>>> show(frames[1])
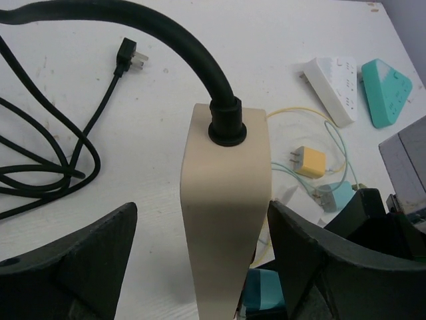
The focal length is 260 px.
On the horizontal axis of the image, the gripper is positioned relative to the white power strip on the left.
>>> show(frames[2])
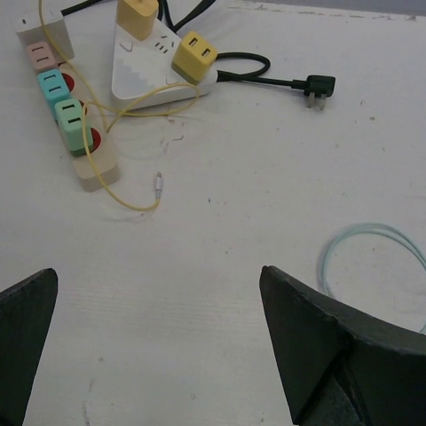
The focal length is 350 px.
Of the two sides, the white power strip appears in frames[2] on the left.
